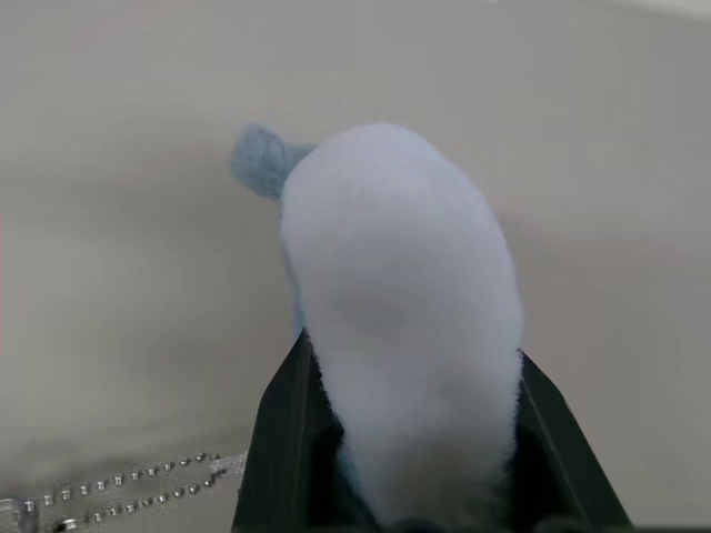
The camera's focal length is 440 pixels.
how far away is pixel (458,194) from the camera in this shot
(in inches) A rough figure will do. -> About 3 inches.
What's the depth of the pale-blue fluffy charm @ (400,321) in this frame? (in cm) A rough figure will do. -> About 6 centimetres.
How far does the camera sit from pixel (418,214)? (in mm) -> About 63 millimetres.
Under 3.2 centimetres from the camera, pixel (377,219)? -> Nope.
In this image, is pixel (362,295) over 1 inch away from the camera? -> Yep.
